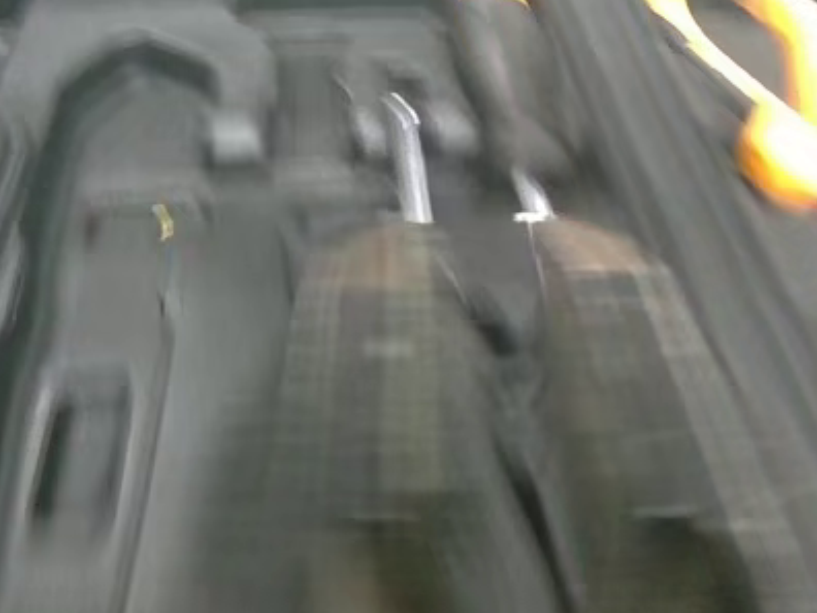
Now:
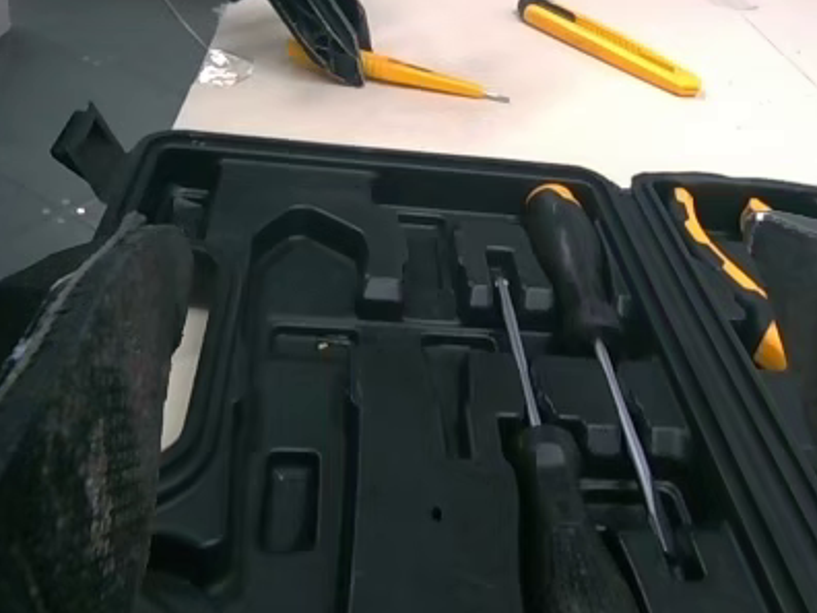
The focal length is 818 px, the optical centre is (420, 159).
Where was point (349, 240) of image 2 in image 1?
[201, 77]
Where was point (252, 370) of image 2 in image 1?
[42, 276]
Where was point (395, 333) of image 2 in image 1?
[256, 200]
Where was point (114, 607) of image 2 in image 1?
on the gripper
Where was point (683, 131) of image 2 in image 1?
out of view
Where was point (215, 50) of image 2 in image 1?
out of view
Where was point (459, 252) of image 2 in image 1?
[349, 79]
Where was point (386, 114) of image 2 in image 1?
out of view
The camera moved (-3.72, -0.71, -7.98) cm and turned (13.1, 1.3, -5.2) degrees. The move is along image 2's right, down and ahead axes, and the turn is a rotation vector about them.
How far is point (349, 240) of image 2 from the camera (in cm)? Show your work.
Same point in image 1: (201, 77)
Lens distortion: small
Corrected for the turn = (201, 77) rotated by (-13.1, -1.3, 5.2) degrees = (181, 244)
Shift in x = 181 - 349 = -168 px
Pixels from centre = 181 - 420 = -239 px
Depth = (focal length * move right - pixels from centre * move ahead) / shift = (818 * (-3.72) - (-239) * (-7.98)) / (-168) = (-3042.96 - 1907.22) / (-168) = -4950.18 / (-168) = 29.5 cm
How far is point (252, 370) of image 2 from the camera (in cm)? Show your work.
Same point in image 1: (42, 276)
Lens distortion: small
Corrected for the turn = (42, 276) rotated by (-13.1, -1.3, 5.2) degrees = (-22, 440)
Shift in x = -22 - 252 = -274 px
Pixels from centre = -22 - 420 = -442 px
Depth = (focal length * move right - pixels from centre * move ahead) / shift = (818 * (-3.72) - (-442) * (-7.98)) / (-274) = (-3042.96 - 3527.16) / (-274) = -6570.12 / (-274) = 24.0 cm
